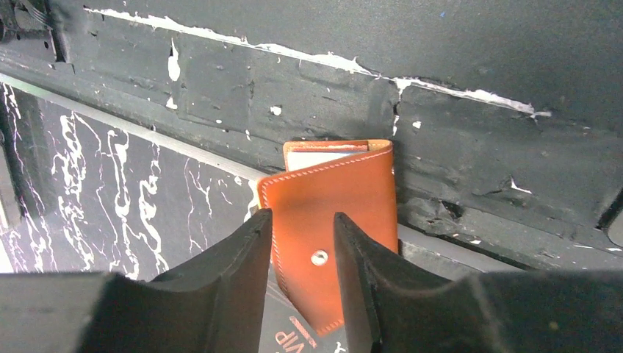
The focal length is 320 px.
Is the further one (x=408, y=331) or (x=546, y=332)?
(x=408, y=331)

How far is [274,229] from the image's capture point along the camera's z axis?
16.0 cm

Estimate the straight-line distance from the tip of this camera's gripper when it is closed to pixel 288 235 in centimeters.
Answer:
1.9

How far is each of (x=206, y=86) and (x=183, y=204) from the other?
0.116 metres

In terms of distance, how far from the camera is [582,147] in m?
0.148

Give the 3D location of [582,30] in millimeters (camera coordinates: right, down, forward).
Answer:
(115, -62, 131)

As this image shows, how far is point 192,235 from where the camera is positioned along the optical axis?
30.3cm

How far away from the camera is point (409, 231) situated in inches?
8.18

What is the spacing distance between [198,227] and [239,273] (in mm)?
230

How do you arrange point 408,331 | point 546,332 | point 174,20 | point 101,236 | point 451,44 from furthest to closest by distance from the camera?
1. point 101,236
2. point 174,20
3. point 451,44
4. point 408,331
5. point 546,332

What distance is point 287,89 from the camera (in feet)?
0.668

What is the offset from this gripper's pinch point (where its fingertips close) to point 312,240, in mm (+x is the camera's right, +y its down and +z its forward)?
(6, 15, 21)

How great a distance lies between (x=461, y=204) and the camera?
186 mm

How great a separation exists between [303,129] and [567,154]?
0.143 metres

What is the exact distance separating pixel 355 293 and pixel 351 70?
133 mm

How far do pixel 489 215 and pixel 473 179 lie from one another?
24mm

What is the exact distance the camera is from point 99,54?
0.875 ft

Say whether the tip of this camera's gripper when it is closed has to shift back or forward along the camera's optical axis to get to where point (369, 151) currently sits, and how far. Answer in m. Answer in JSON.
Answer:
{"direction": "forward", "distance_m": 0.026}

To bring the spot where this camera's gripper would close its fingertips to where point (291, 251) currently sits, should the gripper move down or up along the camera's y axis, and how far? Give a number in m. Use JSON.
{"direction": "down", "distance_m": 0.020}

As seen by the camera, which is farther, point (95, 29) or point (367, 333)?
point (95, 29)

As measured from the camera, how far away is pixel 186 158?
0.265 m

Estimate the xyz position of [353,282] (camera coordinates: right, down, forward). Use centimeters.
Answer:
(1.3, 2.9, 8.9)

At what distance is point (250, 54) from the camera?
0.671 feet

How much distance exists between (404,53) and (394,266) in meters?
0.122

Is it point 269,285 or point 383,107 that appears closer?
point 383,107

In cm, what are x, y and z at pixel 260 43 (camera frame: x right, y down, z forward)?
(-2.8, -8.3, 19.5)

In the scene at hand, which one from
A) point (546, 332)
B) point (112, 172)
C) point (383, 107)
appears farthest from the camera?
point (112, 172)
